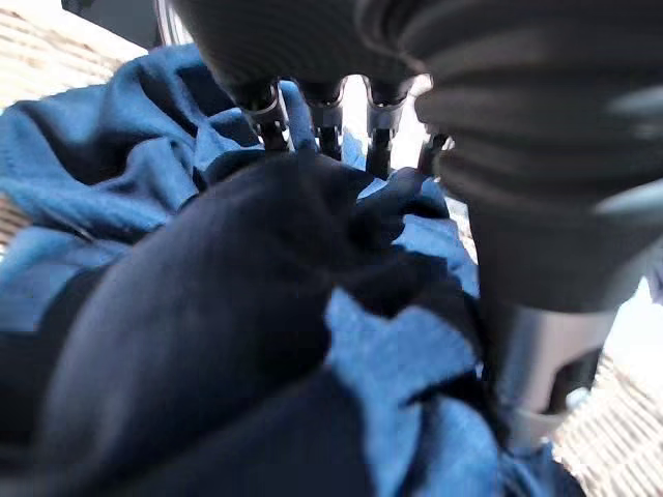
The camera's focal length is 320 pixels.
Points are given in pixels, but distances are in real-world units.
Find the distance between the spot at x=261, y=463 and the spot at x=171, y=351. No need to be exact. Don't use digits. four centimetres
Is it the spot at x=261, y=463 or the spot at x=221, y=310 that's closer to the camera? the spot at x=261, y=463
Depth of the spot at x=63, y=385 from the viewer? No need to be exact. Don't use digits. nine centimetres
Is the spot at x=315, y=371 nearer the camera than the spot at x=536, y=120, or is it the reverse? the spot at x=536, y=120
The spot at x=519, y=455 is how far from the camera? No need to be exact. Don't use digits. nine centimetres
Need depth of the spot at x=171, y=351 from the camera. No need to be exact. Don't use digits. nine centimetres
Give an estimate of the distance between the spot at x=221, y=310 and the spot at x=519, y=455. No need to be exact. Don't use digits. ten centimetres
